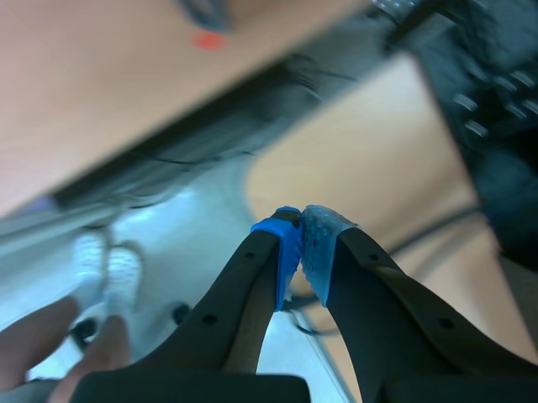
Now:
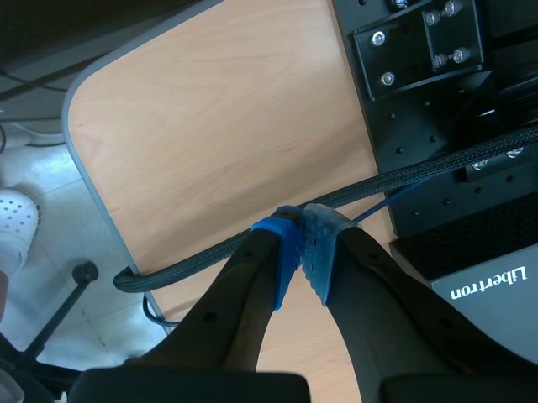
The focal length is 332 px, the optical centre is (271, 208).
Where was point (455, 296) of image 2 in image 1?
out of view
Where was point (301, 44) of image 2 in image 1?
[405, 113]
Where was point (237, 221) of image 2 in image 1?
hidden
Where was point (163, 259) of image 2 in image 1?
hidden
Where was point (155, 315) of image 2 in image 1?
[309, 329]
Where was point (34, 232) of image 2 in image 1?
[140, 282]
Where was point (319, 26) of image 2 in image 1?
[416, 98]
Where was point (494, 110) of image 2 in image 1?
out of view
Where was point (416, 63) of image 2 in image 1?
[497, 114]
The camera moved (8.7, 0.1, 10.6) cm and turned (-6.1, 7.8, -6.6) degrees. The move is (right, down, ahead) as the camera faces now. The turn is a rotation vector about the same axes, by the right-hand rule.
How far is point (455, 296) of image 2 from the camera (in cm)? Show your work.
Same point in image 1: out of view, so can't triangulate
Estimated depth: about 24.4 cm
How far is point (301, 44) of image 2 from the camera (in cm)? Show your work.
Same point in image 1: (405, 113)
Lens distortion: small
Corrected for the turn = (405, 113) rotated by (6.1, -7.8, 6.6) degrees = (370, 92)
Shift in x = 370 - 301 = 69 px
Pixels from centre = 370 - 271 = 99 px
Depth = (focal length * move right - pixels from centre * move ahead) / shift = (332 * 8.7 - 99 * 10.6) / 69 = (2888.4 - 1049.4) / 69 = 1839 / 69 = 26.7 cm
